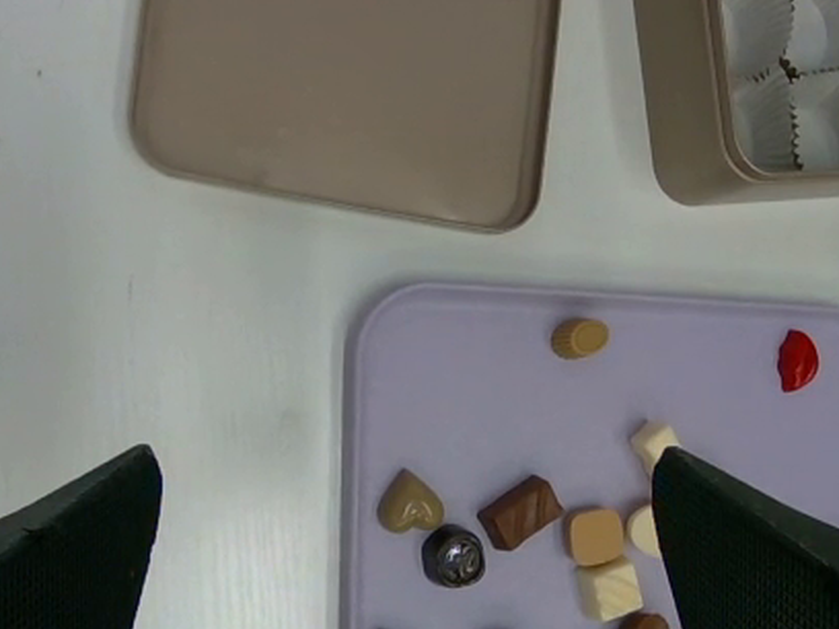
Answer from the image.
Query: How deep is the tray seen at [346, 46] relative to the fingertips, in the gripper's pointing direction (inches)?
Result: Roughly 10.3 inches
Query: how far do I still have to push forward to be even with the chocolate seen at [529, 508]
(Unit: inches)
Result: Roughly 4.1 inches
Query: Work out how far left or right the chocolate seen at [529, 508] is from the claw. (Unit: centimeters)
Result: Right by 5.2 centimeters
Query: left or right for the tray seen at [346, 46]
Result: Left
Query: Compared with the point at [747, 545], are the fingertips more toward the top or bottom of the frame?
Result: Top
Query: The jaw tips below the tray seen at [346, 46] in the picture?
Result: Yes
